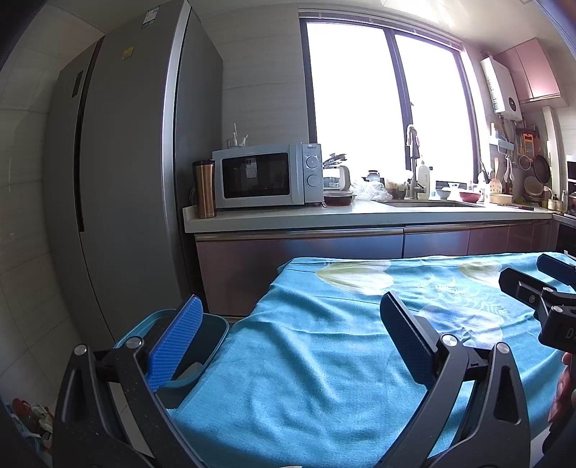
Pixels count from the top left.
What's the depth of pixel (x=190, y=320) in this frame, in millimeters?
It's about 95mm away.

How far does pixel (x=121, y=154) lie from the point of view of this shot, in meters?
It's about 0.549m away.

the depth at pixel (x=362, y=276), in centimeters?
About 41.4cm.

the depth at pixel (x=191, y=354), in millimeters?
Depth: 391mm.

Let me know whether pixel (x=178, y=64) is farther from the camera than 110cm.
no

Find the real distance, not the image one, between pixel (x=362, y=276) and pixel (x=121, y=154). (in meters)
About 0.802m apart.

